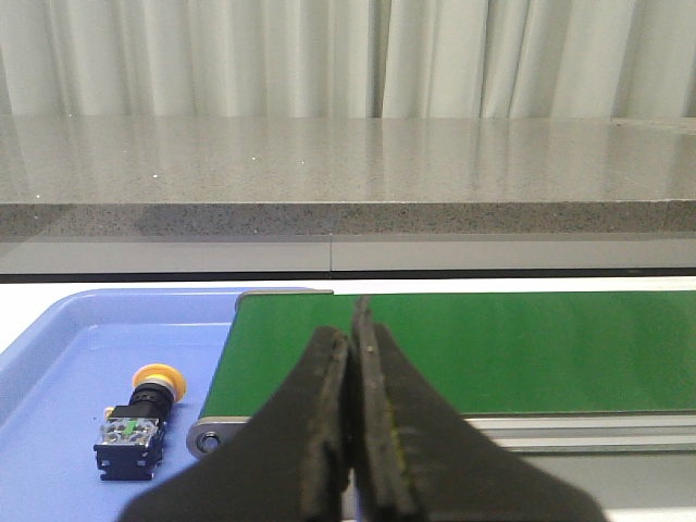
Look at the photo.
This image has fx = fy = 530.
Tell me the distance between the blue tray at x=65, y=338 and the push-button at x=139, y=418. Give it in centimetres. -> 17.7 cm.
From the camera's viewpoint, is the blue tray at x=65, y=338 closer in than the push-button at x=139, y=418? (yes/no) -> No.
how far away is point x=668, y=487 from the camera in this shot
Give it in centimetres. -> 32.4 cm.
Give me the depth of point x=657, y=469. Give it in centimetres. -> 31.9 cm.
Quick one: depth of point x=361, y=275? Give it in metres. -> 0.631 m.
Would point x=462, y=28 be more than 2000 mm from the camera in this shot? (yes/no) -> No.
